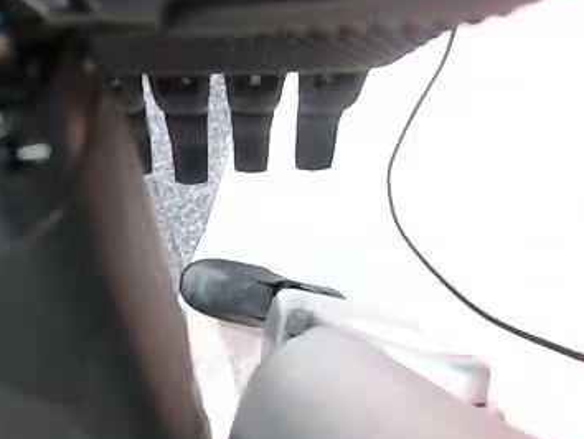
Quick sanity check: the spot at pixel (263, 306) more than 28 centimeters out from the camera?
yes
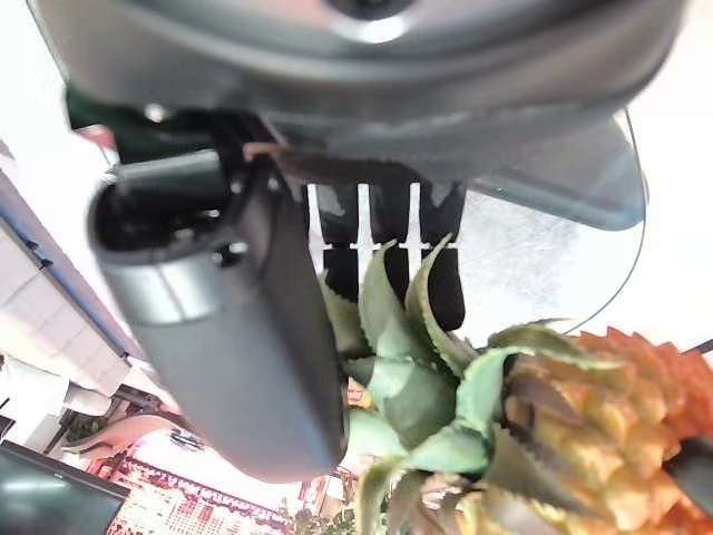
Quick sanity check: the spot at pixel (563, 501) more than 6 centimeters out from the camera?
yes
